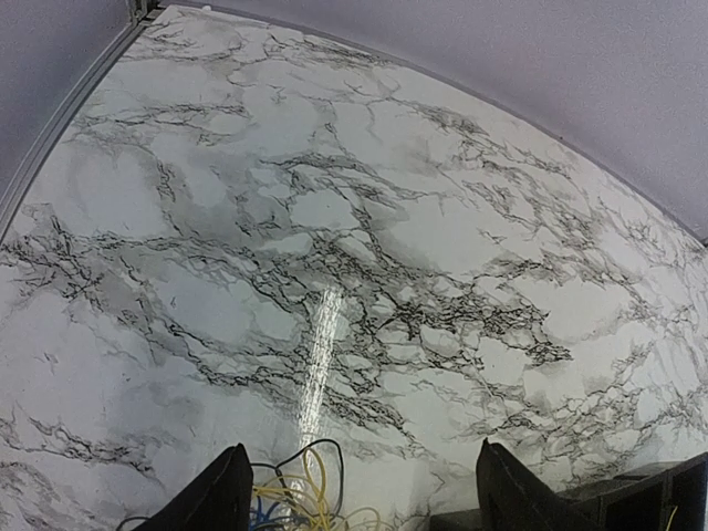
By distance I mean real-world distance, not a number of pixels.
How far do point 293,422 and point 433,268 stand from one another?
17.4 centimetres

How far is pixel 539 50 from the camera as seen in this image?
379 millimetres

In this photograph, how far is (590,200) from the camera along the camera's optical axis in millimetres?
449

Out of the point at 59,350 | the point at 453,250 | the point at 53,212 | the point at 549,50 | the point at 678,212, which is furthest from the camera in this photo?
the point at 678,212

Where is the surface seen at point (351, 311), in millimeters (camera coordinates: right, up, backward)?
(-8, -30, -287)

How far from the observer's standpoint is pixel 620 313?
0.394 metres

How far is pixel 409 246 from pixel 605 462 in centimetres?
32.5

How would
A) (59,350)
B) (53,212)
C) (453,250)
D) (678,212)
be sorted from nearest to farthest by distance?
(59,350)
(53,212)
(453,250)
(678,212)

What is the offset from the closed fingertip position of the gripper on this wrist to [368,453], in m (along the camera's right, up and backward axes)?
(0.005, -0.079, -0.160)

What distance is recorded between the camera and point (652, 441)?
0.347 m

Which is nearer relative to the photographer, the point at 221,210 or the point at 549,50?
the point at 221,210

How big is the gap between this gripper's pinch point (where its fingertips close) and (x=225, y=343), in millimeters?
184

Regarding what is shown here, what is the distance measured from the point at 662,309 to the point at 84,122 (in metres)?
0.761

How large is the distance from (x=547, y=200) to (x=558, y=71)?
182 mm

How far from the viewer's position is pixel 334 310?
28.4 centimetres

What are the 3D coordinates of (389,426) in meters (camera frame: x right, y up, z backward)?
(0.022, -0.116, -0.265)

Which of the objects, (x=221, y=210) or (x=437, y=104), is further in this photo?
(x=437, y=104)

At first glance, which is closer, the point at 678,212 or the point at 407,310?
the point at 407,310

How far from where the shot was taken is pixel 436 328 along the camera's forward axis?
305 mm

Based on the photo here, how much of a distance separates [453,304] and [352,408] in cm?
12.6

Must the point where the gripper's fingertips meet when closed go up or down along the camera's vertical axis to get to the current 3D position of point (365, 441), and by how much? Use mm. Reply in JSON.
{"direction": "down", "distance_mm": 71}

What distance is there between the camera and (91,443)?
19.4cm

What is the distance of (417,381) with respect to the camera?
0.932 feet

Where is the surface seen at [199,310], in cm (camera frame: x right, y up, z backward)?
(-11.6, -2.7, -25.2)

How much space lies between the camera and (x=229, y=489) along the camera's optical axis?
7.6 cm

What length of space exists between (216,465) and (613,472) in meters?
0.434

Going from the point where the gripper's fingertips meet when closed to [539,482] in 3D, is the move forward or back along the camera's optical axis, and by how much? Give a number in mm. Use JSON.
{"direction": "back", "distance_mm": 26}
